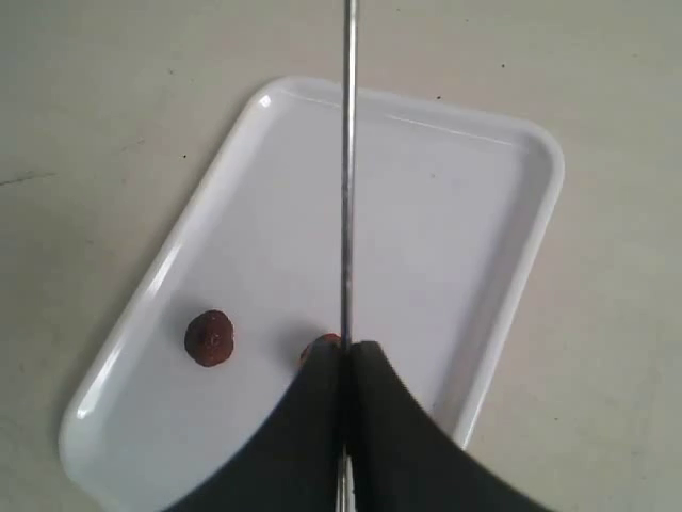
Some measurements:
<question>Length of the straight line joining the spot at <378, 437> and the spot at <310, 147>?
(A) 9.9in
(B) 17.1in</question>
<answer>A</answer>
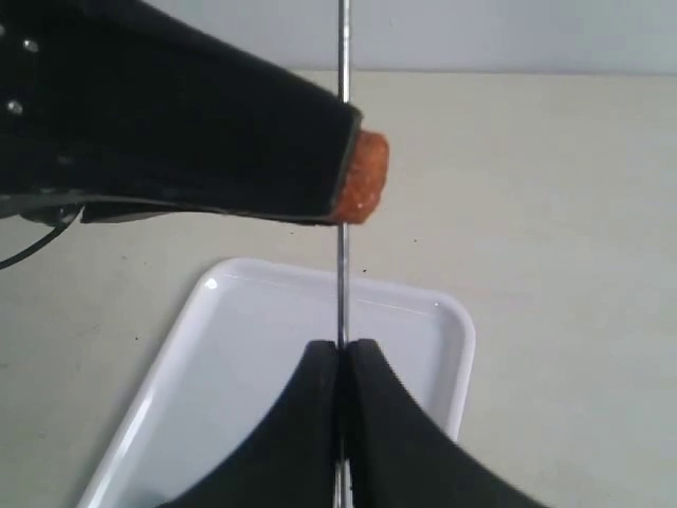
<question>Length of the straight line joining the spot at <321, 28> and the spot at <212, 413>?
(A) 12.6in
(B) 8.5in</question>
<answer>A</answer>
